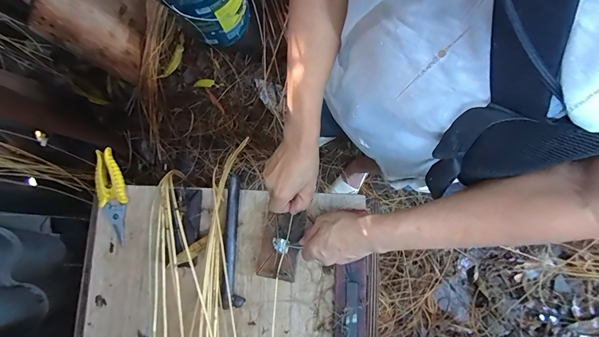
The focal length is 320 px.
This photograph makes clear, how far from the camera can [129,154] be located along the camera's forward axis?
4.293 feet

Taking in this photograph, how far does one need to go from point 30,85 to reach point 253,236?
115.4 cm

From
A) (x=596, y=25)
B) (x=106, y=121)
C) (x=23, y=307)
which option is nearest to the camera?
(x=596, y=25)

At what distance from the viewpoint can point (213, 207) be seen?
554 mm

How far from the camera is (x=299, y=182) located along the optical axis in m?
0.46

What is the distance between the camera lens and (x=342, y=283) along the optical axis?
19.91 inches

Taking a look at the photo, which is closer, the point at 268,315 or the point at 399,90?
the point at 399,90

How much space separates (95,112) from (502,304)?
1791 mm

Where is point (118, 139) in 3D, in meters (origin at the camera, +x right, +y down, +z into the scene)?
(-0.778, -0.126, 1.363)

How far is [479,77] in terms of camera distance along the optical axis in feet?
0.82

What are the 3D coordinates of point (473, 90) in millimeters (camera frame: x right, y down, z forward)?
(143, -64, 260)

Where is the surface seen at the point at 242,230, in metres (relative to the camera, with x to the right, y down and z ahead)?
(-0.096, 0.106, 0.538)

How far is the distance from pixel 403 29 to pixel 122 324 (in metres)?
0.60

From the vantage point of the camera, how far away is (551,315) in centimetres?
118.7

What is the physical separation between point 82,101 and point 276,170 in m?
1.23

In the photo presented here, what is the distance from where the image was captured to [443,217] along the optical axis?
34.4cm

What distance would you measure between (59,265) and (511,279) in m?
1.71

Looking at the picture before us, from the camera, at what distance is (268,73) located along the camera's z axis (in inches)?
50.96

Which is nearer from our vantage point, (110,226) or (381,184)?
(110,226)

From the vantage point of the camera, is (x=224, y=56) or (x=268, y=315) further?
(x=224, y=56)

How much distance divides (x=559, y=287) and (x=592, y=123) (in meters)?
1.38

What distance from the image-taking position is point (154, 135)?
1.32m

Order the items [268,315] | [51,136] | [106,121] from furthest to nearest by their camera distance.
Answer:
[106,121] → [51,136] → [268,315]
